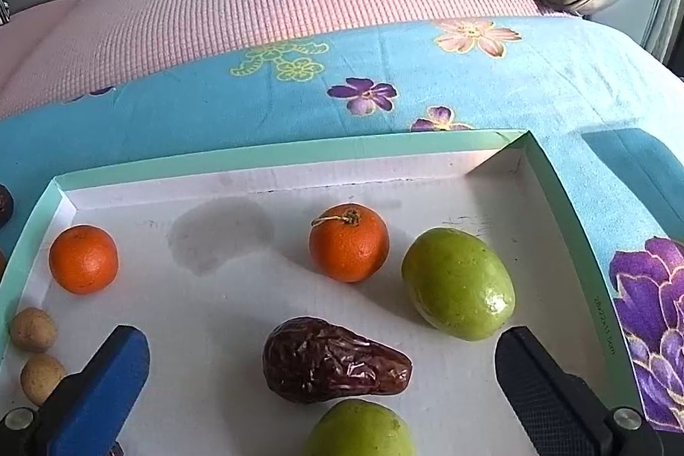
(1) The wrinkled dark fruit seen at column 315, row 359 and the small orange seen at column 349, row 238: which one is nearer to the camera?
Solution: wrinkled dark fruit
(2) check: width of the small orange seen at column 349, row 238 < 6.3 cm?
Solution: yes
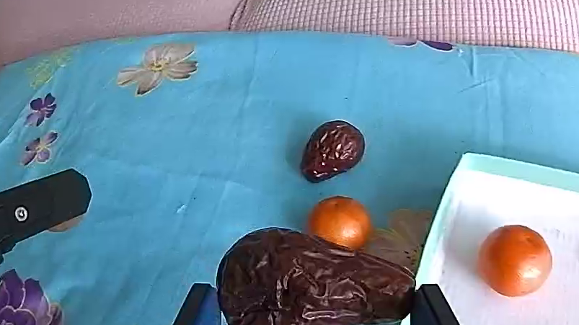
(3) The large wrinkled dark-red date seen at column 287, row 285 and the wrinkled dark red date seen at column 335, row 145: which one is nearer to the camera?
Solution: large wrinkled dark-red date
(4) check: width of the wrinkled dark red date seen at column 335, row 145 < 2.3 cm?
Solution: no
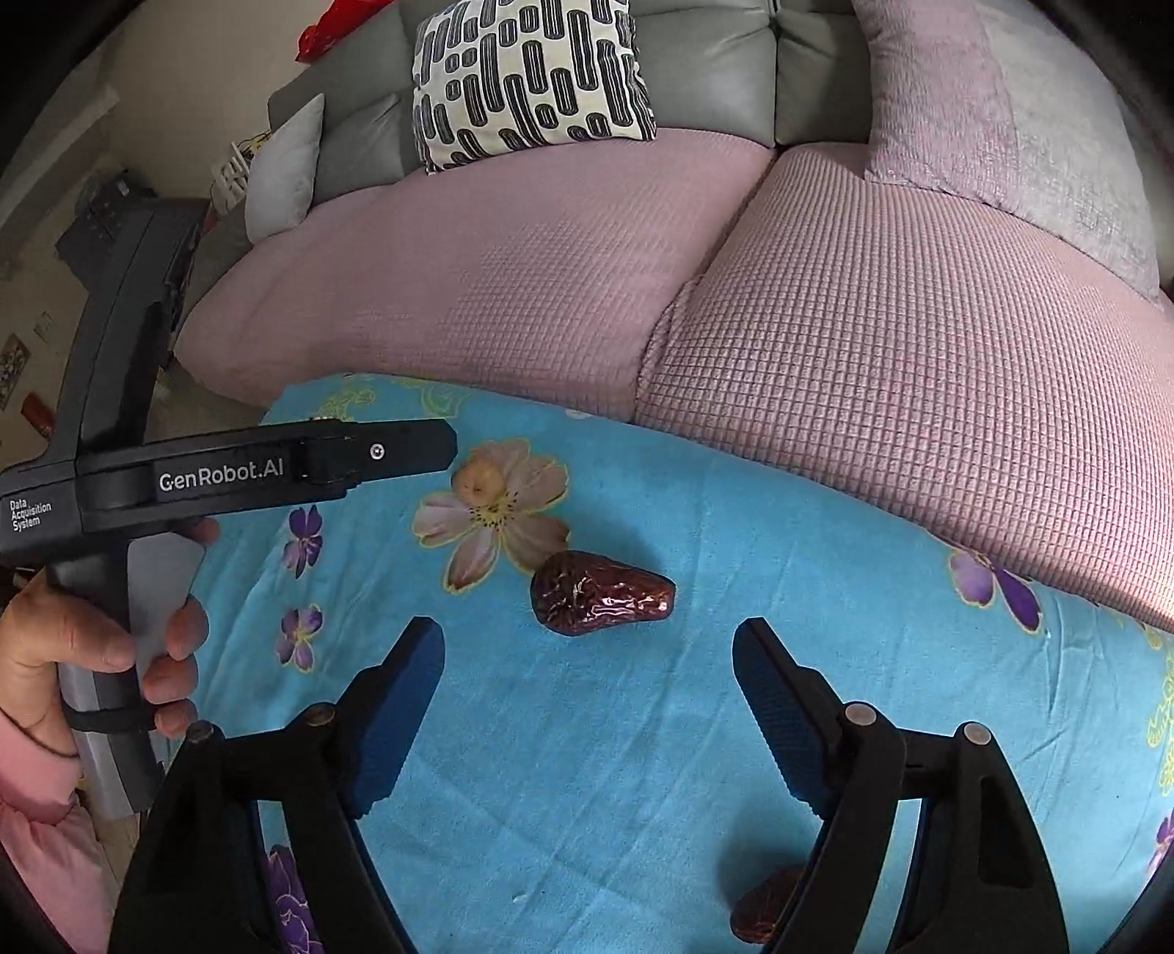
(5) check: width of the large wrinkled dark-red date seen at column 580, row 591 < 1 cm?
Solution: no
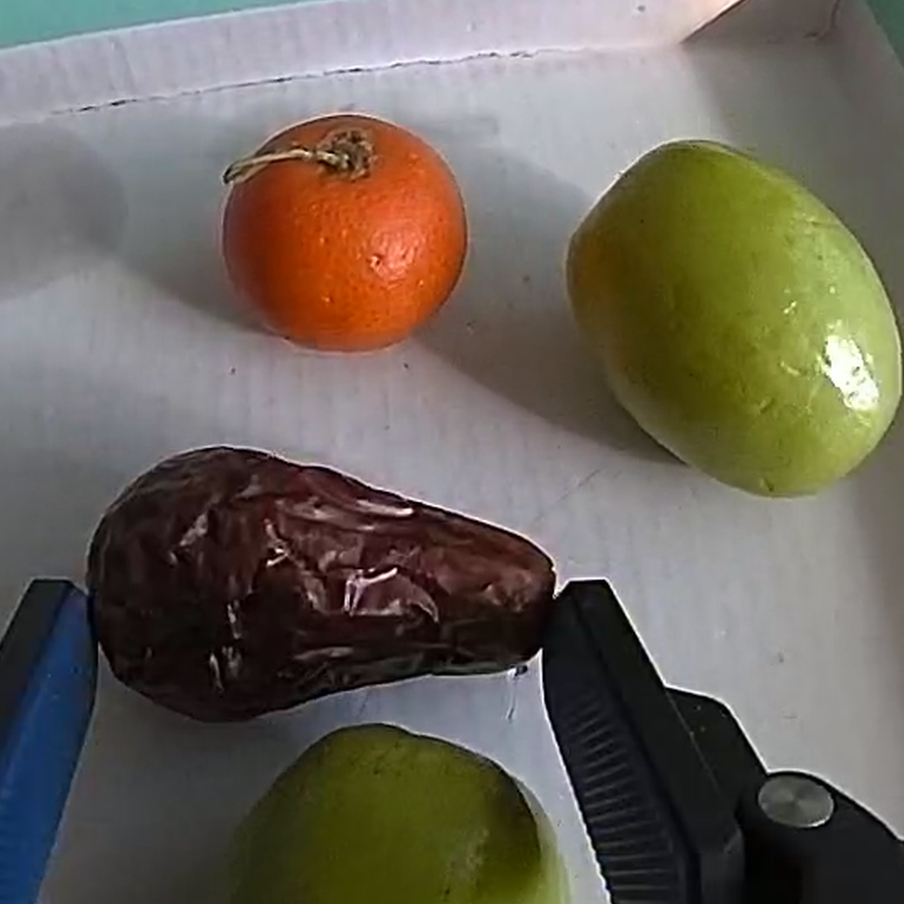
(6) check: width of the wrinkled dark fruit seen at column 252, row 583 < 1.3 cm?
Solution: no
